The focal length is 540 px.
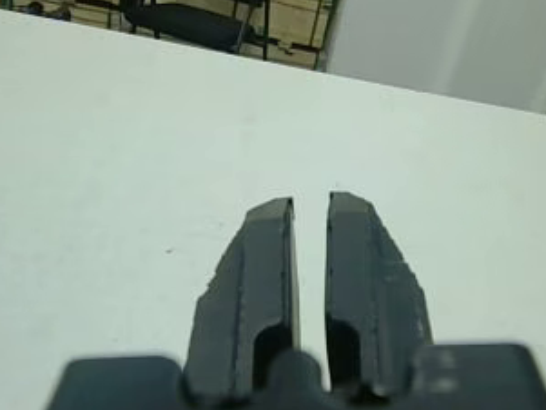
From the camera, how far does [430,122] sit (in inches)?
20.31

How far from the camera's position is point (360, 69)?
98.49 inches

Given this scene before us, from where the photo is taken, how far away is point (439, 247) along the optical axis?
29.4cm

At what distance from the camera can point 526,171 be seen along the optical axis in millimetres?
444

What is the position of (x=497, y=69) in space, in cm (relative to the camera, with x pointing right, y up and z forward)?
(104.9, 63.0, 246.9)

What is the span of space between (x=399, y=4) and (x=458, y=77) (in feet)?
1.433

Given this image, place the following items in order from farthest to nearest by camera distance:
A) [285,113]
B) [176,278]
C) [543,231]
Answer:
1. [285,113]
2. [543,231]
3. [176,278]

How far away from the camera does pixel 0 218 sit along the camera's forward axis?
0.245 meters

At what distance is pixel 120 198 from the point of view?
10.98 inches

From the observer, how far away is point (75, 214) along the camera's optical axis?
0.259 metres

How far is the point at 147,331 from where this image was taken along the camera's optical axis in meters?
0.201

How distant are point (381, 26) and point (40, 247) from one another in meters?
2.395

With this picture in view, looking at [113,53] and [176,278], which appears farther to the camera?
[113,53]

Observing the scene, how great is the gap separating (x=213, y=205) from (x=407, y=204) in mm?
126

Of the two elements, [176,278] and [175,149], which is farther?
[175,149]

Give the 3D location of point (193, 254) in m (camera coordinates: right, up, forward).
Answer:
(-0.036, -0.023, 0.248)

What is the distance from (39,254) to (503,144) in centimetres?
42.4

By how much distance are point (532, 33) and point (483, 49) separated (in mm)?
222

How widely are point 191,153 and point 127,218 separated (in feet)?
0.300

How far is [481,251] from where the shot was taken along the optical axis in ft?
0.991

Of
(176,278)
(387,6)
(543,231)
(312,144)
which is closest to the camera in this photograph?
(176,278)

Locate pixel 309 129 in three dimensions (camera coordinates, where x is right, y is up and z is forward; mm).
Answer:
(29, 59, 423)

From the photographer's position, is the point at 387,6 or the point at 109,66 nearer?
the point at 109,66
